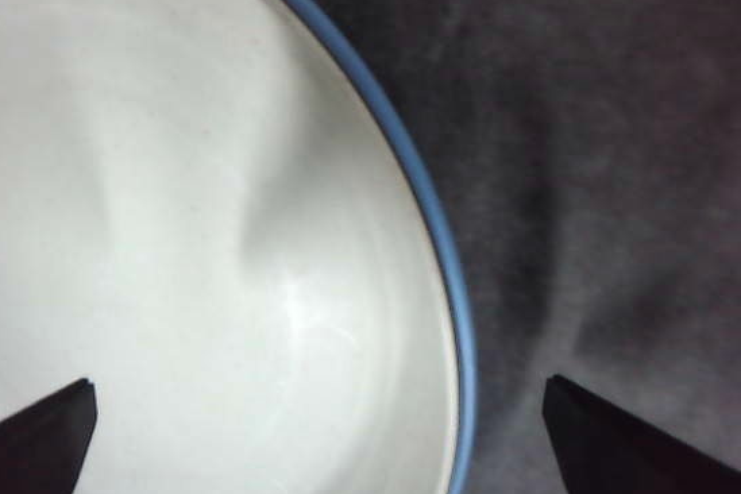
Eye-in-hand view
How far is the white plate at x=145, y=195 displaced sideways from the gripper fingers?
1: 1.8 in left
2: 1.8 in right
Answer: 1
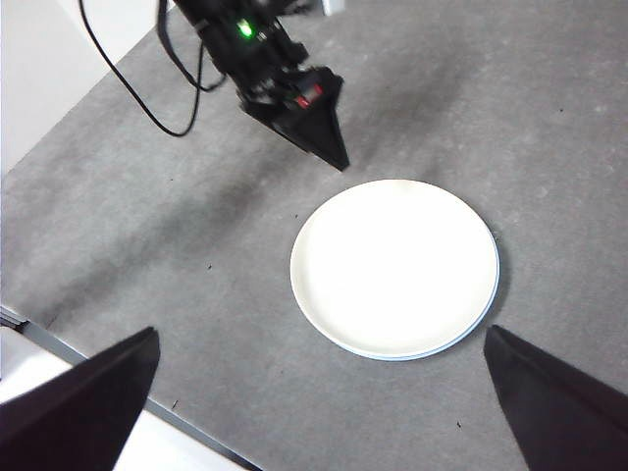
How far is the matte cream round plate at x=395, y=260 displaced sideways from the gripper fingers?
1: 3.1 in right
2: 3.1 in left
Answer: 1
